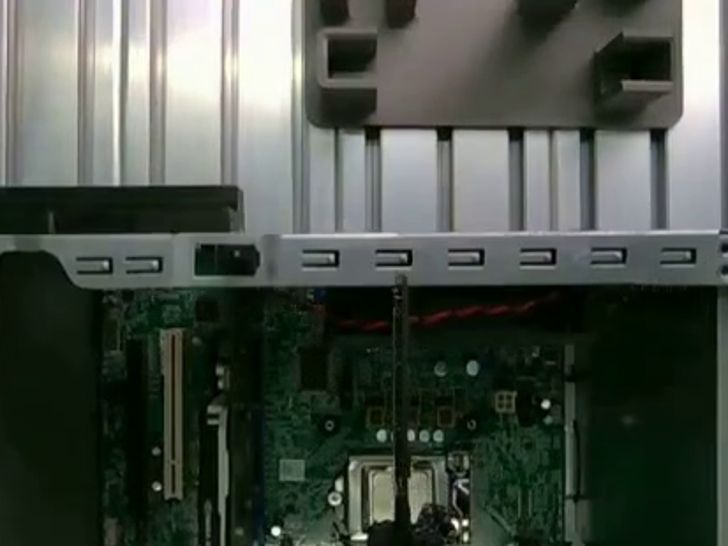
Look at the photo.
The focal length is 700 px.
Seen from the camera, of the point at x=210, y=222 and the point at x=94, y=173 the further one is the point at x=94, y=173.
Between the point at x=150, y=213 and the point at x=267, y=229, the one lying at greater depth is the point at x=267, y=229.
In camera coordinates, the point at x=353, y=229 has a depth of 379 millimetres.
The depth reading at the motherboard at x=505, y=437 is 371 millimetres.
